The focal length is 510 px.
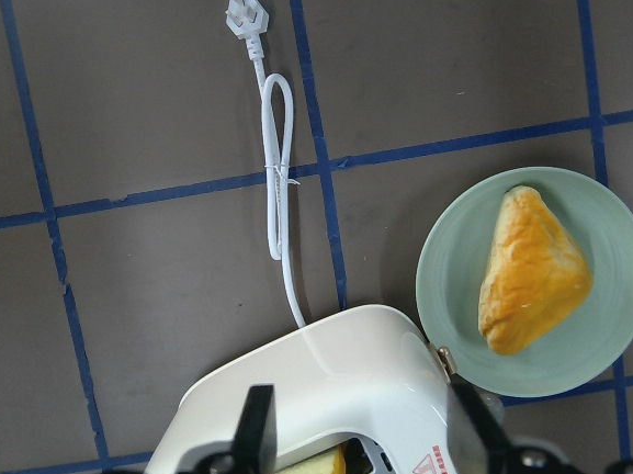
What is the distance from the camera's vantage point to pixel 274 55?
0.429m

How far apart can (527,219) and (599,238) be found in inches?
3.41

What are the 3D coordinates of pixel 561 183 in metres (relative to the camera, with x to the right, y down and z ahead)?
(0.206, -0.045, 0.421)

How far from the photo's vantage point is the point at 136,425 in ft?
1.589

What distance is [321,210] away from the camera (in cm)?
44.7

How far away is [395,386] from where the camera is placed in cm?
30.6

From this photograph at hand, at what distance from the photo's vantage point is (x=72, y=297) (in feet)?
1.534

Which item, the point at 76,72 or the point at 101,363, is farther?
the point at 101,363

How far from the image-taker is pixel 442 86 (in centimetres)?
42.9

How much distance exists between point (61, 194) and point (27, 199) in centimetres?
3.1

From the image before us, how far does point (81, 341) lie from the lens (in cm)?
47.4

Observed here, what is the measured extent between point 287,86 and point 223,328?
223mm

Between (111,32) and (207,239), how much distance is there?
194 millimetres

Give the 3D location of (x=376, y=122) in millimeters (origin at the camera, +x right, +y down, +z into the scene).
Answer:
(52, -99, 435)

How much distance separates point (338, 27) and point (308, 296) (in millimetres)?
235

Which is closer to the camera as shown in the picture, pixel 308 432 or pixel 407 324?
pixel 308 432

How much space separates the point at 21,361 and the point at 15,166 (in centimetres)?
18.1

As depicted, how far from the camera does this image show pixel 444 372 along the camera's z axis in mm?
402

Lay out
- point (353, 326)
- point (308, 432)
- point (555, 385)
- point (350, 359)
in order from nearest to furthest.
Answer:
point (308, 432) → point (350, 359) → point (353, 326) → point (555, 385)

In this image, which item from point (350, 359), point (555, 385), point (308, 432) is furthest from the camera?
point (555, 385)

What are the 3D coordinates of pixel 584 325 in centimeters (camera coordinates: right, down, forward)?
(23.9, 7.9, 44.8)

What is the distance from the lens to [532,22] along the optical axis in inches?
16.49

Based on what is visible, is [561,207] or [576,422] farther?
[576,422]
